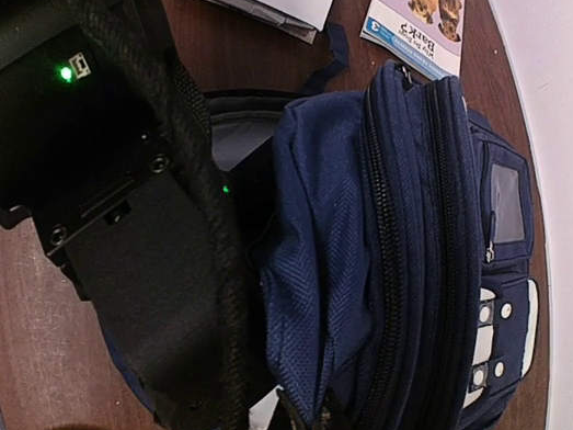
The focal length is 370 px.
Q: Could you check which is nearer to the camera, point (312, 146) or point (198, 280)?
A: point (198, 280)
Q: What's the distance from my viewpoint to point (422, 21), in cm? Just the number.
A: 43.7
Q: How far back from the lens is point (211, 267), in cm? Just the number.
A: 8.5
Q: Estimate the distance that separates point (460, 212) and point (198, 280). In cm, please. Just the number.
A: 7.7
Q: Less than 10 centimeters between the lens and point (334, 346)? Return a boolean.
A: True
